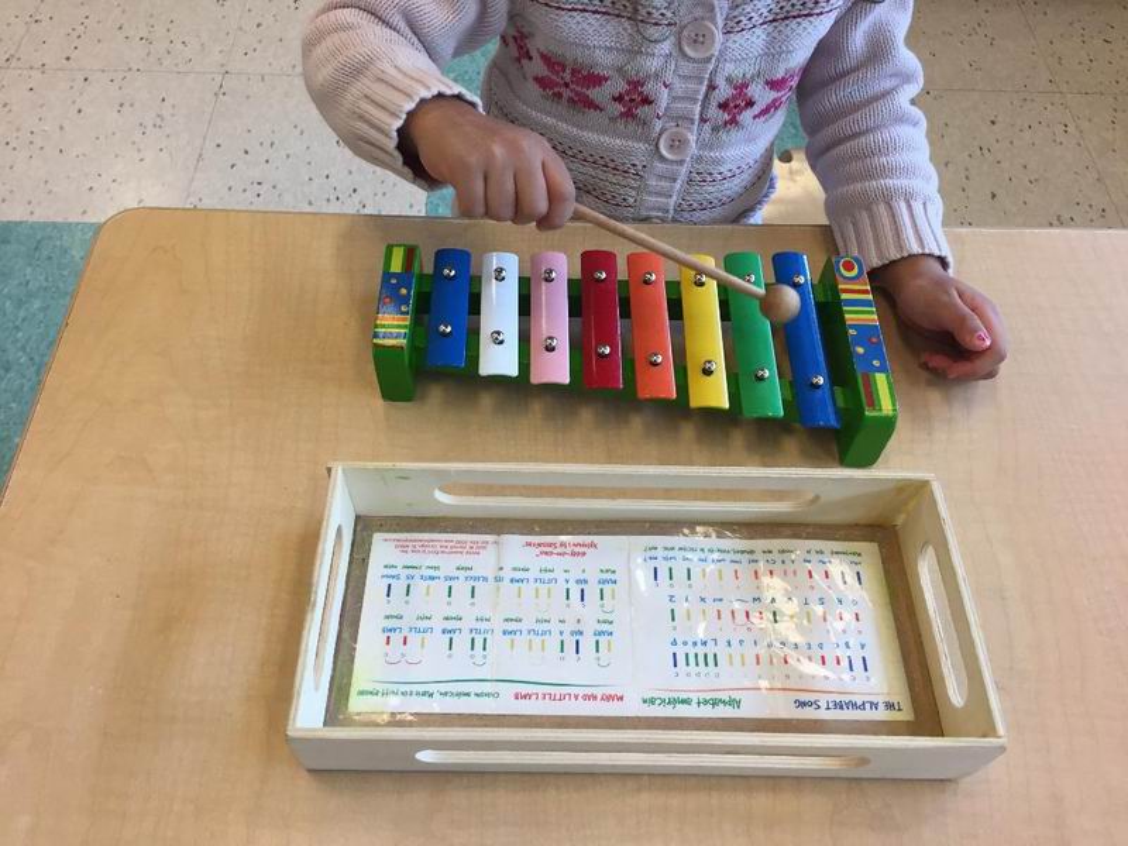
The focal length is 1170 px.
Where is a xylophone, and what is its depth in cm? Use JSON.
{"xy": [652, 333], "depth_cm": 68.5}
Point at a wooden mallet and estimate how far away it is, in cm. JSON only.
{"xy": [767, 296], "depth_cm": 65.3}
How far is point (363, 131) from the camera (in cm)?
68.6
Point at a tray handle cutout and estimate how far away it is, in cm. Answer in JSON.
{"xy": [635, 762], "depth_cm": 56.5}
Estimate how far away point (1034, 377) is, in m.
0.712
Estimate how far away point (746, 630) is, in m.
0.610
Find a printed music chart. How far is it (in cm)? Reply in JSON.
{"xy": [628, 628], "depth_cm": 60.8}
